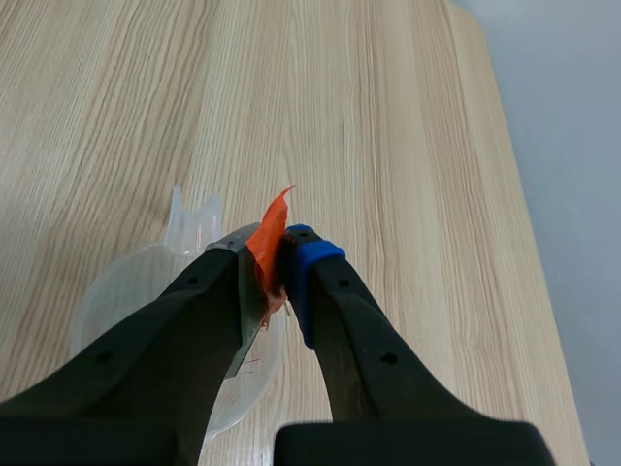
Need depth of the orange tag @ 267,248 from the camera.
11.0 cm

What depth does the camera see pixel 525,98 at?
64.7 cm

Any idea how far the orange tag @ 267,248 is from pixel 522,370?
36.5 cm

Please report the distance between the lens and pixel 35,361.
21.9 cm

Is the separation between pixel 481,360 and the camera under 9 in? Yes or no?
no

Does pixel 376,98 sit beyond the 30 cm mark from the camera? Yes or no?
yes

